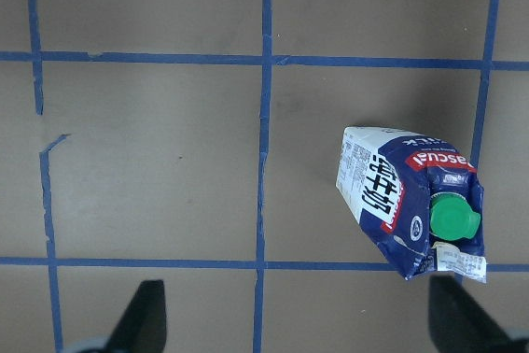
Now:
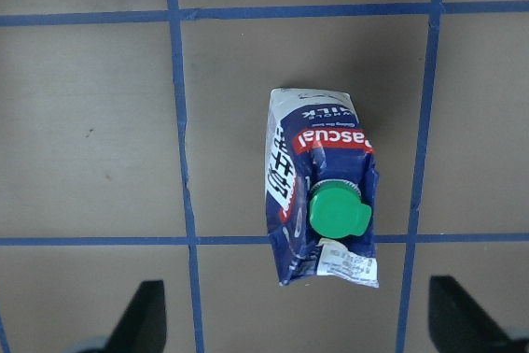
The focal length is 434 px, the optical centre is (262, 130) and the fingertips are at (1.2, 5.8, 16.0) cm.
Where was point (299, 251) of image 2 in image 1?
[422, 250]
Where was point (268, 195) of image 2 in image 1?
[364, 212]
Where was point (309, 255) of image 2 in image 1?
[427, 255]
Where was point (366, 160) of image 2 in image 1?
[470, 177]
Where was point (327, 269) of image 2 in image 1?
[445, 265]
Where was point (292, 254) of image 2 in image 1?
[415, 253]
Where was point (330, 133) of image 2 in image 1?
[439, 155]
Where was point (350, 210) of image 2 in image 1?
[463, 216]
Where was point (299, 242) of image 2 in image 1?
[422, 243]
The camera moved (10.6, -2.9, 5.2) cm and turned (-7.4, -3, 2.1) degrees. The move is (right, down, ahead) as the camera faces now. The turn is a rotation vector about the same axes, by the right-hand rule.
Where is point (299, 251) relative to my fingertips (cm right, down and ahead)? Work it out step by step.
Match in image 1: (422, 250)
Lens distortion: small
With the camera's turn undone = (422, 250) rotated by (7.4, 3, -2.1) degrees = (447, 187)
Parallax in x = 447 − 299 = 148 px
Pixels from centre = 447 − 262 = 185 px
Depth = (focal length × move right − pixels from centre × move ahead) / parallax = (434 × 10.6 − 185 × 5.2) / 148 = (4600.4 − 962) / 148 = 3638.4 / 148 = 24.6 cm
Right of the camera = (x − centre x) × depth / focal length = (299 − 262) × 24.6 / 434 = 2.1 cm
Down from the camera = (y − centre y) × depth / focal length = (251 − 130) × 24.6 / 434 = 6.9 cm
From the fingertips = (right, down, depth) − fingertips = (2.1, 6.9, 24.6) − (1.2, 5.8, 16.0) = (0.9, 1.1, 8.6) cm
Between the fingers? no
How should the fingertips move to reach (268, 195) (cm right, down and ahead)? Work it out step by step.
Match in image 1: (364, 212)
Lens distortion: small
With the camera's turn undone = (364, 212) rotated by (7.4, 3, -2.1) degrees = (388, 152)
Parallax in x = 388 − 268 = 120 px
Pixels from centre = 388 − 262 = 126 px
Depth = (focal length × move right − pixels from centre × move ahead) / parallax = (434 × 10.6 − 126 × 5.2) / 120 = (4600.4 − 655.2) / 120 = 3945.2 / 120 = 32.9 cm
Right of the camera = (x − centre x) × depth / focal length = (268 − 262) × 32.9 / 434 = 0.5 cm
Down from the camera = (y − centre y) × depth / focal length = (195 − 130) × 32.9 / 434 = 4.9 cm
From the fingertips = (right, down, depth) − fingertips = (0.5, 4.9, 32.9) − (1.2, 5.8, 16.0) = (-0.7, -0.9, 16.9) cm
Between the fingers? no
